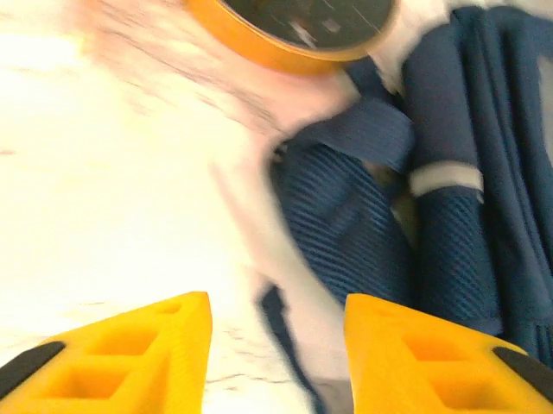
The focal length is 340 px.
[request] Q: how far are the fingertips from the student bag located at column 449, row 250? No need to be exact.
[reply] Roughly 4 inches
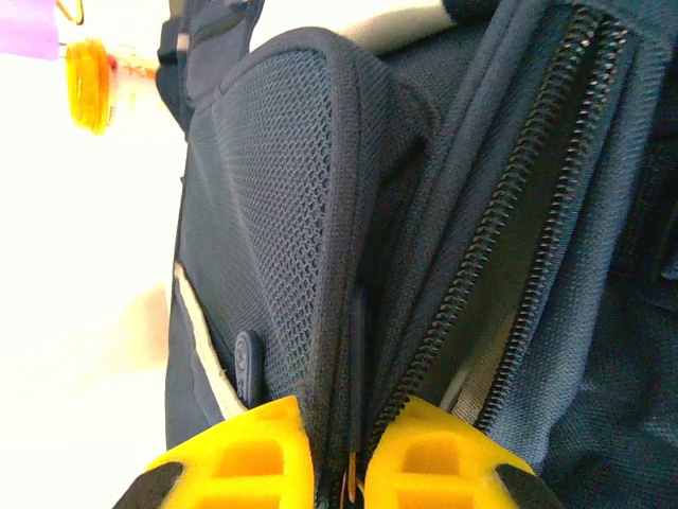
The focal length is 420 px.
[request] Q: how far are the fingertips from the open zipper track located at column 519, row 233? No need to be exact.
[reply] Roughly 2 inches
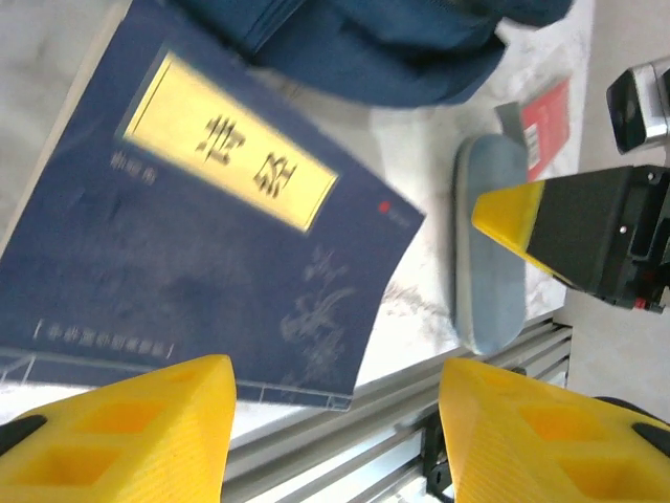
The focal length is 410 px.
[request] Q: how far are the fingertips from the yellow label? No need to be exact.
[reply] Roughly 4 inches
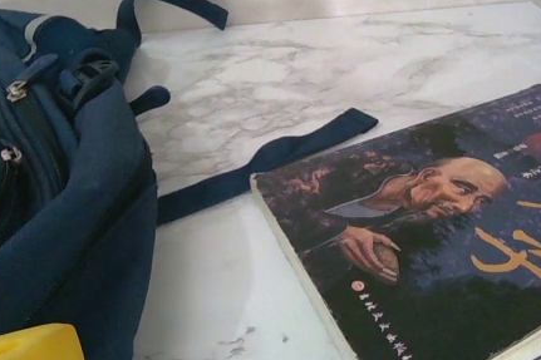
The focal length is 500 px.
[request] Q: how far are the fingertips from the bag located at column 9, row 198? No need to be exact.
[reply] Roughly 6 inches
